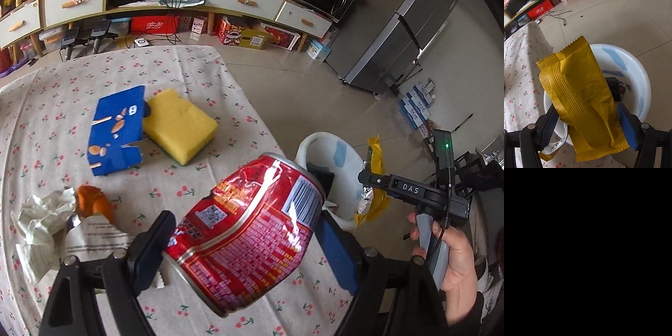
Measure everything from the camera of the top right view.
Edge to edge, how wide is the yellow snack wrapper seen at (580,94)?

5.3 centimetres.

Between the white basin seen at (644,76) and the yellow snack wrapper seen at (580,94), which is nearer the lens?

The yellow snack wrapper.

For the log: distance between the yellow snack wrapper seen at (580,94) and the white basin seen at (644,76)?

11.7 centimetres.

